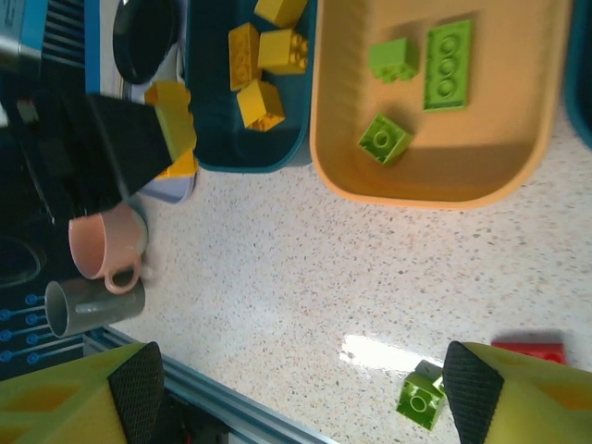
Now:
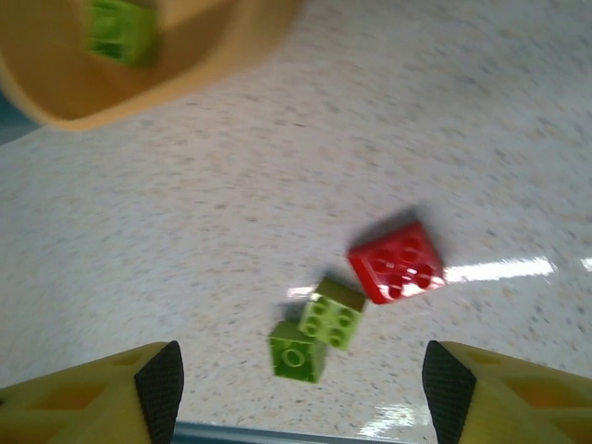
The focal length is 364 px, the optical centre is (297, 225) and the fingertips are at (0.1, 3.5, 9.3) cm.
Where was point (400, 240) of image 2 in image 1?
[546, 352]
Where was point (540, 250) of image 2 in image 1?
out of view
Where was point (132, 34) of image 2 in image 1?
[393, 145]
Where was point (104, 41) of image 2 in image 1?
[371, 142]
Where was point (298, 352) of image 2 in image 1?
[423, 400]
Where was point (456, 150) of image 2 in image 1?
out of view
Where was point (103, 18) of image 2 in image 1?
[376, 129]
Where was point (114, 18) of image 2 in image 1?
[384, 132]
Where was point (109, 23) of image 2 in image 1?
[379, 133]
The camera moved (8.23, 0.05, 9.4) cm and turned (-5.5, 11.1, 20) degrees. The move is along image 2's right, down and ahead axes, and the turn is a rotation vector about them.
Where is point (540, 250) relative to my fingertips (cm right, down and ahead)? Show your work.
In image 1: out of view, so can't triangulate
Estimated depth: about 17.8 cm
Right of the camera: about 12.1 cm
Down from the camera: about 1.2 cm
From the fingertips = (right, down, depth) - fingertips = (12.1, 1.2, 17.8) - (0.1, 3.5, 9.3) = (12.0, -2.3, 8.5) cm
Is that point where the fingertips would close? no
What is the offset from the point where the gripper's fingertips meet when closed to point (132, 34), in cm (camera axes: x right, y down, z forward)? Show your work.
In image 1: (393, 145)
Lens distortion: small
Without the rotation = (393, 145) rotated by (5.5, -11.1, -20) degrees = (284, 94)
Disparity in x = 284 - 132 = 152 px
Pixels from centre = 284 - 297 = -13 px
Depth = (focal length * move right - pixels from centre * move ahead) / disparity = (364 * 8.23 - (-13) * 9.4) / 152 = (2995.72 - (-122.2)) / 152 = 3117.92 / 152 = 20.5 cm
Right of the camera: about -9.4 cm
Down from the camera: about -10.9 cm
From the fingertips = (right, down, depth) - fingertips = (-9.4, -10.9, 20.5) - (0.1, 3.5, 9.3) = (-9.5, -14.4, 11.2) cm
Is that point where the fingertips would close? no
